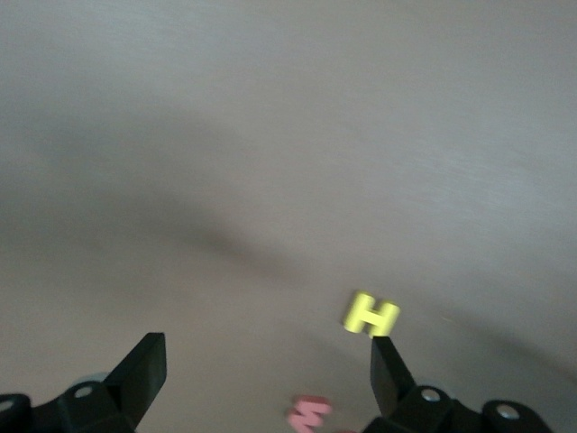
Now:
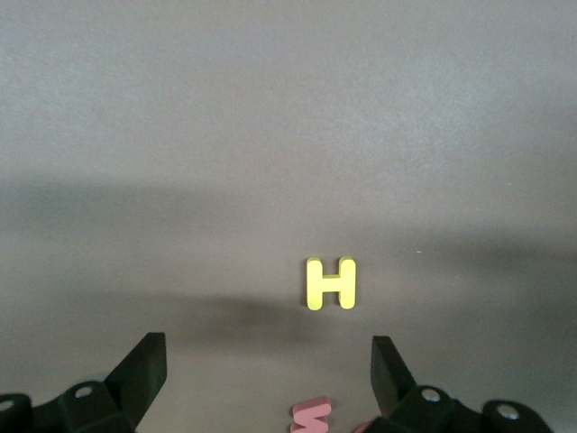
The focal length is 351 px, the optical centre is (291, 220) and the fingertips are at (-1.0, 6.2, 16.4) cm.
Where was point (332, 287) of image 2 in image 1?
[373, 320]
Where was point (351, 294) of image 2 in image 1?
[384, 331]
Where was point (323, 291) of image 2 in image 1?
[363, 320]
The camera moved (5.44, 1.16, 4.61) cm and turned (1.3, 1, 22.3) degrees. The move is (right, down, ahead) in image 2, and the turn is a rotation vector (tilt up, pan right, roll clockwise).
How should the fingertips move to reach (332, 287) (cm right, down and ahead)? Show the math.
Same point in image 1: (373, 320)
Lens distortion: small
Without the rotation = (373, 320) rotated by (-1.3, -1, -22.3) degrees = (400, 290)
Parallax in x = 400 - 332 = 68 px
Pixels from centre = 400 - 291 = 109 px
Depth = (focal length × move right - pixels from centre × move ahead) / parallax = (351 × 5.44 - 109 × 4.61) / 68 = (1909.44 - 502.49) / 68 = 1406.95 / 68 = 20.7 cm
Right of the camera = (x - centre x) × depth / focal length = (332 - 291) × 20.7 / 351 = 2.4 cm
Down from the camera = (y - centre y) × depth / focal length = (287 - 220) × 20.7 / 351 = 4.0 cm
Offset = (right, down, depth) - fingertips = (2.4, 4.0, 20.7) - (-1.0, 6.2, 16.4) = (3.4, -2.2, 4.3) cm
Between the fingers? no
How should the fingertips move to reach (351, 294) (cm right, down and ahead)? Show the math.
Same point in image 1: (384, 331)
Lens distortion: small
Without the rotation = (384, 331) rotated by (-1.3, -1, -22.3) degrees = (415, 296)
Parallax in x = 415 - 351 = 64 px
Pixels from centre = 415 - 291 = 124 px
Depth = (focal length × move right - pixels from centre × move ahead) / parallax = (351 × 5.44 - 124 × 4.61) / 64 = (1909.44 - 571.64) / 64 = 1337.8 / 64 = 20.9 cm
Right of the camera = (x - centre x) × depth / focal length = (351 - 291) × 20.9 / 351 = 3.6 cm
Down from the camera = (y - centre y) × depth / focal length = (294 - 220) × 20.9 / 351 = 4.4 cm
Offset = (right, down, depth) - fingertips = (3.6, 4.4, 20.9) - (-1.0, 6.2, 16.4) = (4.6, -1.8, 4.5) cm
Between the fingers? no
